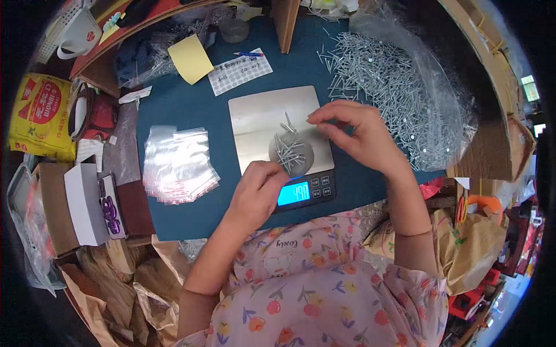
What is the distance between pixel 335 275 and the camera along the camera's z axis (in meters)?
0.231

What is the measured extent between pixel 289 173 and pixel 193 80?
27.0cm

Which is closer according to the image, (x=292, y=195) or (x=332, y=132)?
(x=332, y=132)

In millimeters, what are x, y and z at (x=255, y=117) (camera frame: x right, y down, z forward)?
(-38, -94, 292)

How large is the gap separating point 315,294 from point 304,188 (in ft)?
0.601

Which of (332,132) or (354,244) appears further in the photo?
(354,244)

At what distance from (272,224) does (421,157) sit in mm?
396

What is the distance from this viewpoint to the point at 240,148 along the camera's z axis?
0.290 metres

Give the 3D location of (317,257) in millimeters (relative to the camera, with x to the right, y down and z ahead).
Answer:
(75, 162, 306)

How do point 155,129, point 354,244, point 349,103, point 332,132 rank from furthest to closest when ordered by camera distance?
point 354,244 → point 155,129 → point 332,132 → point 349,103

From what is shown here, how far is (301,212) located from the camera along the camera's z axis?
335 mm

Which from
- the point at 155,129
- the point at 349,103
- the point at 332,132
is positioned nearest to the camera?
the point at 349,103

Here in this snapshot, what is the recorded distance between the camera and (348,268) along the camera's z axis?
0.807 feet

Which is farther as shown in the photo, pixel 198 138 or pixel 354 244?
pixel 354 244

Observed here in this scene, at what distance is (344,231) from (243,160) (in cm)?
27.2

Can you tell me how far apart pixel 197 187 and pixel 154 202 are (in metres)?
0.115

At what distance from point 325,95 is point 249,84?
0.157 meters

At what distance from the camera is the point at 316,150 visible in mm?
300

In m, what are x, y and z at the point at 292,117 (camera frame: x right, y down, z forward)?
(0.025, -0.095, 0.294)

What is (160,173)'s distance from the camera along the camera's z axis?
0.305 meters

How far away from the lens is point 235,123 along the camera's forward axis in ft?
0.947

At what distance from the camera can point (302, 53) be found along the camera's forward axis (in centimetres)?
33.3

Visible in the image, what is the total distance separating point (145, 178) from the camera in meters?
0.304
